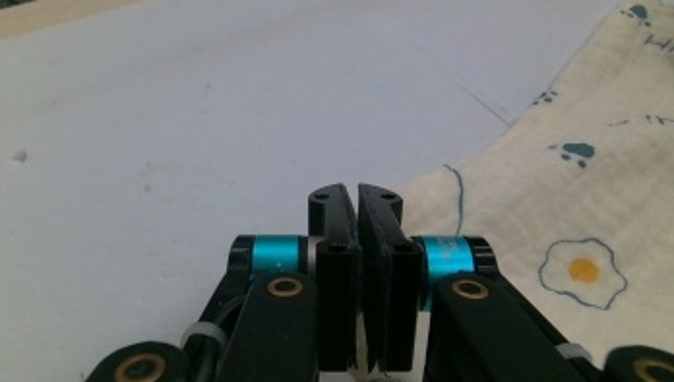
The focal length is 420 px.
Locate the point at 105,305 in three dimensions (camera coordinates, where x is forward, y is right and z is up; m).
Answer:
(0.132, -0.076, -0.037)

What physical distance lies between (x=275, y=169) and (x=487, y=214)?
84mm

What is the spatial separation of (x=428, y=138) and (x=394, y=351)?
12.3 centimetres

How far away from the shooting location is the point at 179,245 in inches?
5.78

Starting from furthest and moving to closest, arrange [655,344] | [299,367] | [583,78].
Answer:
[583,78] > [655,344] > [299,367]

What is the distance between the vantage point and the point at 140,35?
222mm

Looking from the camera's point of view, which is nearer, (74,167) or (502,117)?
(74,167)

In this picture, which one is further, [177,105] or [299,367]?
[177,105]

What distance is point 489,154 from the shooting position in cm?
18.3

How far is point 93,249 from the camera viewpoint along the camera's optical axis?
0.471 ft

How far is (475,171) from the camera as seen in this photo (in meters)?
0.176

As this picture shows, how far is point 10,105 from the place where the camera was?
0.184 m

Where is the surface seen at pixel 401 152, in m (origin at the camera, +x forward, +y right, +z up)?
(0.180, 0.027, 0.016)

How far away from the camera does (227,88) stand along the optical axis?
7.82 inches

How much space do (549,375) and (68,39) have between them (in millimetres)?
257

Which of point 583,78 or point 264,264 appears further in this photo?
point 583,78

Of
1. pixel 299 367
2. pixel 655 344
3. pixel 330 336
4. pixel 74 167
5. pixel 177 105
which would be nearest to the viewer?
pixel 299 367

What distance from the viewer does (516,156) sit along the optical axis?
0.183 m

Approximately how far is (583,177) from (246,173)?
0.451 ft

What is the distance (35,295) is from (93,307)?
0.069ft

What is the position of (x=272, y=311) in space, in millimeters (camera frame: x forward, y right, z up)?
(63, -10, -18)

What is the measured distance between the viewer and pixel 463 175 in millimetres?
174
